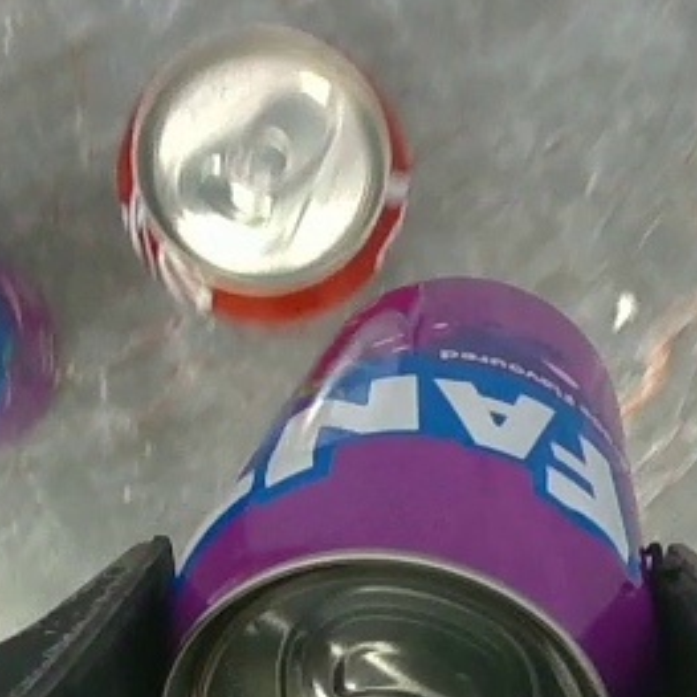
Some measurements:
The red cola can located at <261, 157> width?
0.060 metres
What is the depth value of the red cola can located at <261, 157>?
0.218 metres
